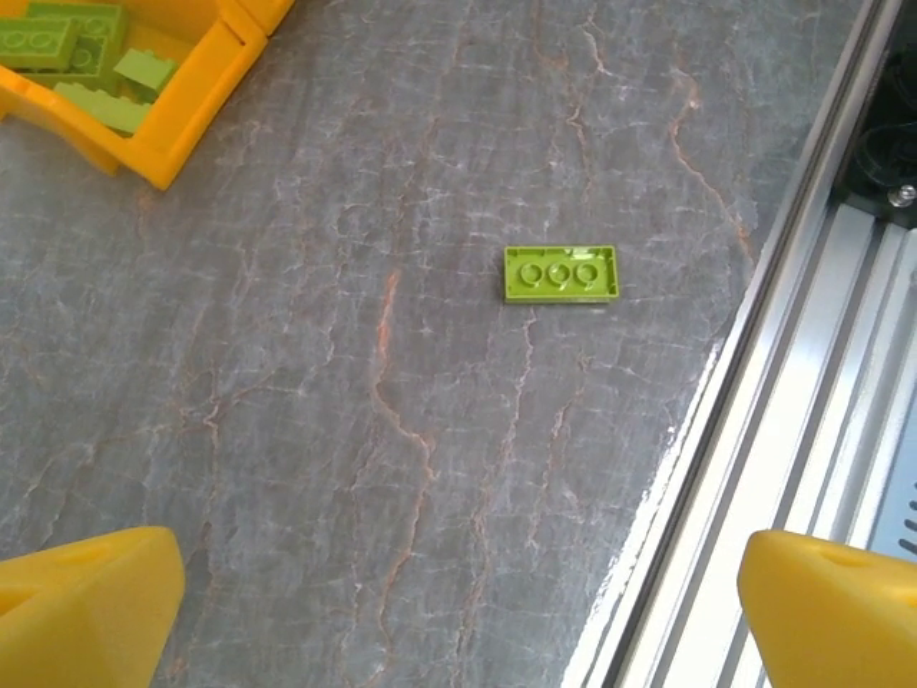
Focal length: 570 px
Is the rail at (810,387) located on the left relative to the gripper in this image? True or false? False
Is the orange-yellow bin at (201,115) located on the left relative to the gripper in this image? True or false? True
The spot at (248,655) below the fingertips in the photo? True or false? True.
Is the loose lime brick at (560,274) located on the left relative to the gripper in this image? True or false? False
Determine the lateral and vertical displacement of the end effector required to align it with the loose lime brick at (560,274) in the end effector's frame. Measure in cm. Shift 5.9 cm right and 3.4 cm down.
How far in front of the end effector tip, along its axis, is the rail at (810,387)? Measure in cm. Looks like 20.9 cm.
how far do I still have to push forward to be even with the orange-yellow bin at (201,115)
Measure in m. Approximately 0.287 m.
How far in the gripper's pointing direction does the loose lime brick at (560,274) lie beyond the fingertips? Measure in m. Looks like 0.247 m.
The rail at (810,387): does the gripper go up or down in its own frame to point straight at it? It's down.
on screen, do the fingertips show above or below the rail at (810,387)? In the picture, the fingertips are below the rail at (810,387).
